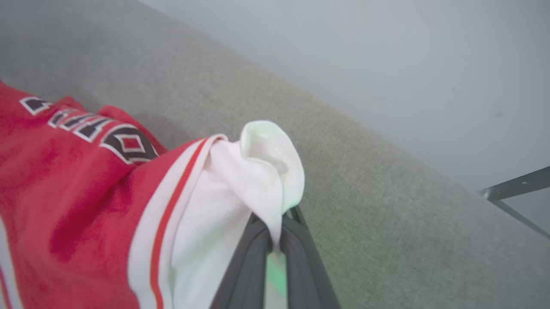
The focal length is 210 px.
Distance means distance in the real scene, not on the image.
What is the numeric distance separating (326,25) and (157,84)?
0.24 meters

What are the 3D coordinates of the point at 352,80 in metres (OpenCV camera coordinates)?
(0.134, -0.122, 0.357)

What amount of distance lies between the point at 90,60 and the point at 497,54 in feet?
1.54

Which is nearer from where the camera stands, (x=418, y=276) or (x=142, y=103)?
(x=418, y=276)

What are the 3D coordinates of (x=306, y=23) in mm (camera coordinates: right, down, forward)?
(51, -197, 323)

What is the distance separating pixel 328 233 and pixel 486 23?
0.27m

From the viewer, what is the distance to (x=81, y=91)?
0.22 meters

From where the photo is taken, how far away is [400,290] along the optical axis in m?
0.16

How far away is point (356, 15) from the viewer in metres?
0.28

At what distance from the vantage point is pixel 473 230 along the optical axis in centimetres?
18.6

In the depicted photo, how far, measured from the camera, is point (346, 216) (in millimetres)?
183

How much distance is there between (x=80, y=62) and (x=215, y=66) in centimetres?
16.2

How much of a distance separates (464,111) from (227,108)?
33.1 centimetres

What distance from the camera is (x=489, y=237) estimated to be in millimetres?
185

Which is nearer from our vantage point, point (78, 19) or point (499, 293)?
point (499, 293)

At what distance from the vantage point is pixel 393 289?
15.9 centimetres

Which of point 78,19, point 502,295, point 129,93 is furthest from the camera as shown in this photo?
point 78,19

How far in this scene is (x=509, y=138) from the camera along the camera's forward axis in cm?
28.9

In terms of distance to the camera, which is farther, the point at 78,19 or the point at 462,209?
the point at 78,19

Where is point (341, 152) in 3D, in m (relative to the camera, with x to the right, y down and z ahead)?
(0.067, 0.000, 0.210)

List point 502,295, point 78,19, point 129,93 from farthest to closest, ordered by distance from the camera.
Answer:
1. point 78,19
2. point 129,93
3. point 502,295

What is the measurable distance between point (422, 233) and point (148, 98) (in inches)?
11.67

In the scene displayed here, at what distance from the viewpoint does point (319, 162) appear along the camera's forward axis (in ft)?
0.67
